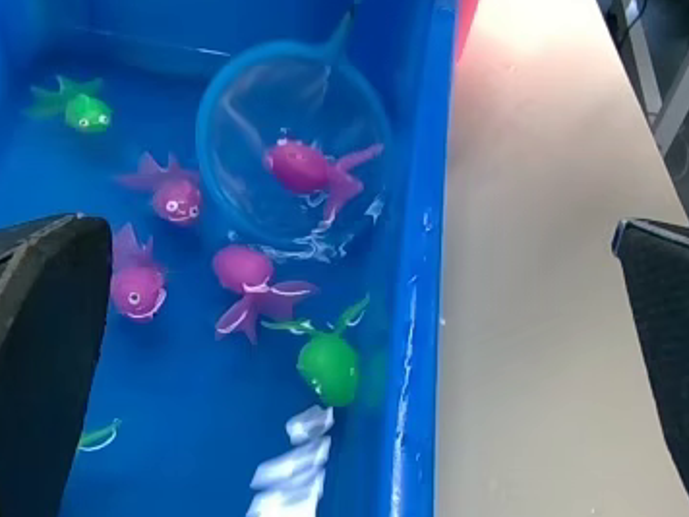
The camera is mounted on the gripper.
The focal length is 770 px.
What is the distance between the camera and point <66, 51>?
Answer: 0.333 m.
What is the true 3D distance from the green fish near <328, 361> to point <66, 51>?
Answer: 0.207 m.
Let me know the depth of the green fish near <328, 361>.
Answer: 0.215 m.
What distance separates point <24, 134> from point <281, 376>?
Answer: 0.162 m.
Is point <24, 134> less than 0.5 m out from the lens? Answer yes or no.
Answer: Yes.
